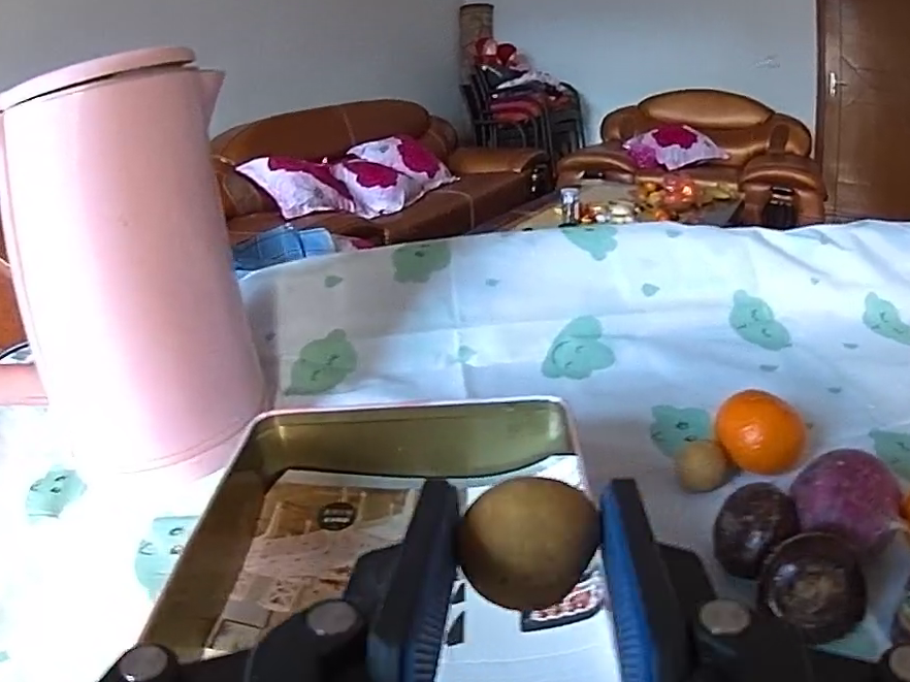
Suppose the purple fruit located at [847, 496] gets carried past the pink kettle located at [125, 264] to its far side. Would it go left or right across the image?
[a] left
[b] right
[a]
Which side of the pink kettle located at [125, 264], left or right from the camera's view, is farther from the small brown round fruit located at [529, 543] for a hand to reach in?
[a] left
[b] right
[a]
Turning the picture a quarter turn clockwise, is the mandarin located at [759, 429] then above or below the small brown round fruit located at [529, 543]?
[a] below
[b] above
[a]
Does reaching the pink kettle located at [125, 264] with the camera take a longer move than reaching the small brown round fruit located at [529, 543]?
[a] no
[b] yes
[b]
